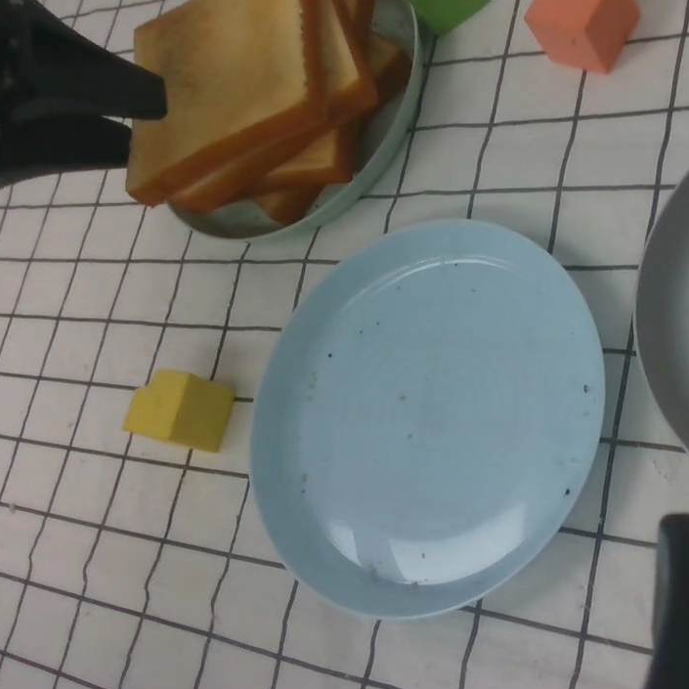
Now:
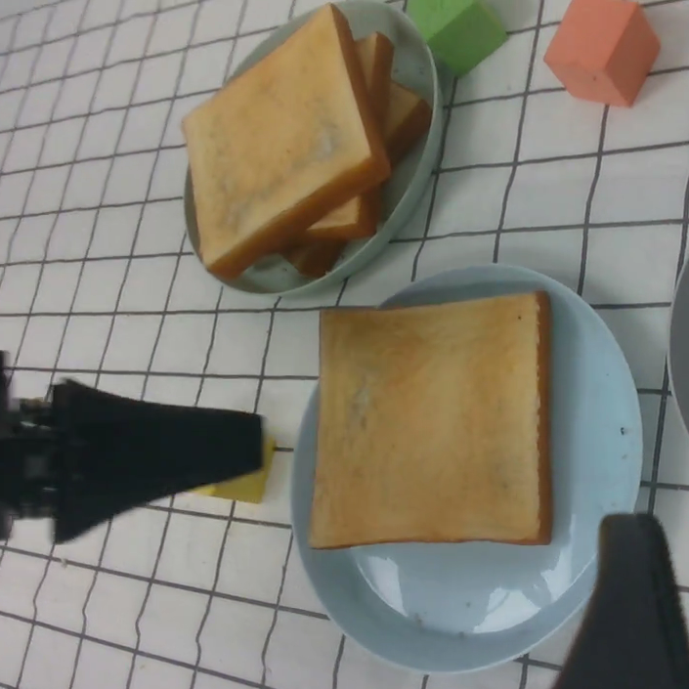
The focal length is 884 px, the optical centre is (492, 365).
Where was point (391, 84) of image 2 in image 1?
[371, 35]
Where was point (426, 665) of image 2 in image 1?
[378, 611]
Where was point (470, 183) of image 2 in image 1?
[445, 142]
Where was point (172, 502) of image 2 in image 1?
[127, 450]
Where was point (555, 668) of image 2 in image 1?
[510, 621]
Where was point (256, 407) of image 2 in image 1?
[218, 357]
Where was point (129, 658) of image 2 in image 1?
[74, 604]
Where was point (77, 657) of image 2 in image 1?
[20, 603]
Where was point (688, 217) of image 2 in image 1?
[660, 183]
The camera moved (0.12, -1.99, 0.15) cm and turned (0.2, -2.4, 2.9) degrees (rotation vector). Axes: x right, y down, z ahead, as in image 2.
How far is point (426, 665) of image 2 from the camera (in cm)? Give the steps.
In image 1: (378, 611)
Lens distortion: small
Without the rotation = (378, 611) rotated by (-0.2, 2.4, -2.9) degrees = (428, 618)
Disparity in y = 618 − 665 = -47 px
Pixels from centre = 618 − 365 = 253 px
Depth = (focal length × move down − pixels from centre × move ahead) ÷ disparity = (884 × (-1.99) − 253 × 0.15) ÷ (-47) = (-1759.16 − 37.95) ÷ (-47) = -1797.11 ÷ (-47) = 38.2 cm
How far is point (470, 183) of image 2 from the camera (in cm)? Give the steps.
In image 1: (445, 142)
Lens distortion: small
Without the rotation = (445, 142) rotated by (-0.2, 2.4, -2.9) degrees = (471, 147)
Disparity in y = 147 − 183 = -36 px
Pixels from centre = 147 − 365 = -218 px
Depth = (focal length × move down − pixels from centre × move ahead) ÷ disparity = (884 × (-1.99) − (-218) × 0.15) ÷ (-36) = (-1759.16 − (-32.7)) ÷ (-36) = -1726.46 ÷ (-36) = 48.0 cm
